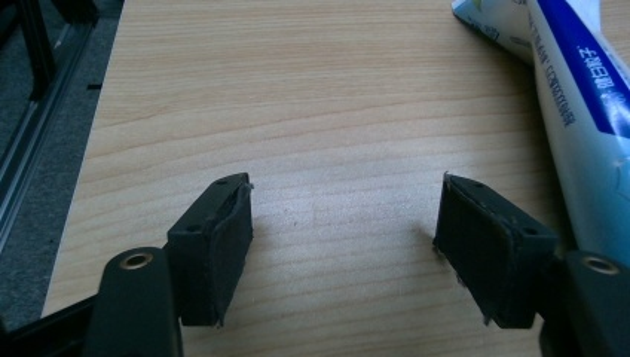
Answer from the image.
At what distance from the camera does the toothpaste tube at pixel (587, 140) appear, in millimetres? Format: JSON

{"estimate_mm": 88}

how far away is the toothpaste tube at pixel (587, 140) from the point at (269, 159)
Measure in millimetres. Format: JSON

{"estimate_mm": 98}

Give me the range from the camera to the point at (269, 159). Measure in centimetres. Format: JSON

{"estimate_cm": 12}

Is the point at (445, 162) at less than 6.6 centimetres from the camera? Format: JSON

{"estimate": false}

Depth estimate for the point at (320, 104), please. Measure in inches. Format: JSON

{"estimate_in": 5}

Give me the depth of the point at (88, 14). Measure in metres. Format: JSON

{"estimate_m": 1.21}

